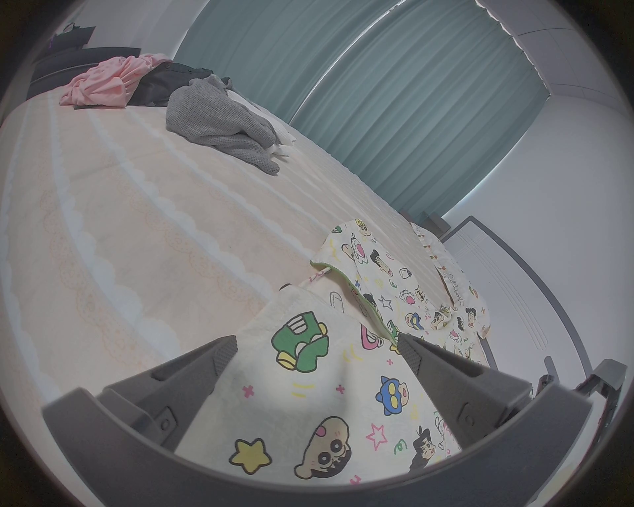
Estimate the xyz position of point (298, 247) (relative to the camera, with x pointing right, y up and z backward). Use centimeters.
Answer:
(-2.0, 0.7, -20.0)

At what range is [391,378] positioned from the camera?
0.146 m

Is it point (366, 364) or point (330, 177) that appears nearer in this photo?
point (366, 364)

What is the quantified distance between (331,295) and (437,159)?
1.688 m

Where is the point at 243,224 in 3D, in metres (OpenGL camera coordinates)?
(-0.075, 0.030, -0.170)

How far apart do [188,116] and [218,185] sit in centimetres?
15.2

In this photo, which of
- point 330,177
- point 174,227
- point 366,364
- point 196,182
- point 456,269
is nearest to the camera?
point 174,227

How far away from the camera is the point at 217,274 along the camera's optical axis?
11.9 centimetres

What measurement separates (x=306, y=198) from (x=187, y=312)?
0.869 feet

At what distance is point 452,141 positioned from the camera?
41.34 inches

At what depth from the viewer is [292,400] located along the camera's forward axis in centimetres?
8.8

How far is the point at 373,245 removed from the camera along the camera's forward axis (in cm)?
34.4

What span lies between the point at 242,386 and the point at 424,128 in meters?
1.734

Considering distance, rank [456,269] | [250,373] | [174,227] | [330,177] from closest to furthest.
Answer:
[250,373] < [174,227] < [330,177] < [456,269]

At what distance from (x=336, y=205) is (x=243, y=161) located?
223 millimetres

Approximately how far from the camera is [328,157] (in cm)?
92.5

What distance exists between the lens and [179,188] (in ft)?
0.467

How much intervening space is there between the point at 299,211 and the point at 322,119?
1332mm

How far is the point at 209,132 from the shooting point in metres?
0.211

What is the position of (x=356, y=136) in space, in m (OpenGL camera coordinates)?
(0.324, 0.935, -1.186)

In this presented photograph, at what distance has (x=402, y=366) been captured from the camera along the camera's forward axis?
167 millimetres

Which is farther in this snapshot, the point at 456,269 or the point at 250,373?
the point at 456,269

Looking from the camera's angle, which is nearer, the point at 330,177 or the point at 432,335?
the point at 432,335
